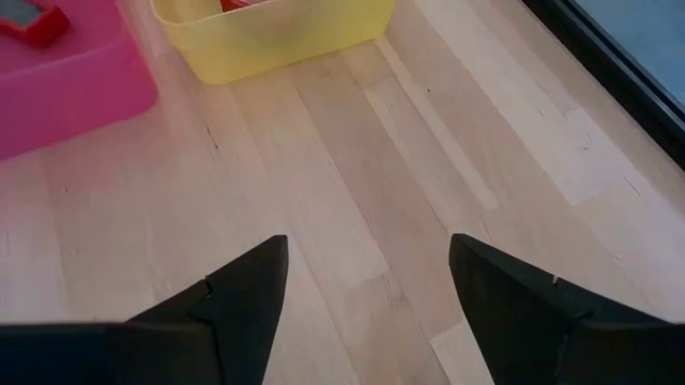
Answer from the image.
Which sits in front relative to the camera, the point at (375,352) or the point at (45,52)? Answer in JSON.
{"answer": "point at (375,352)"}

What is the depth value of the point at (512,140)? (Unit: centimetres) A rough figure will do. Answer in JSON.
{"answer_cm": 27}

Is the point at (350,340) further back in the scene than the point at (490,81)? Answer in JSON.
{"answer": false}

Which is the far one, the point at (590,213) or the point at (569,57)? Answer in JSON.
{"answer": "point at (569,57)"}

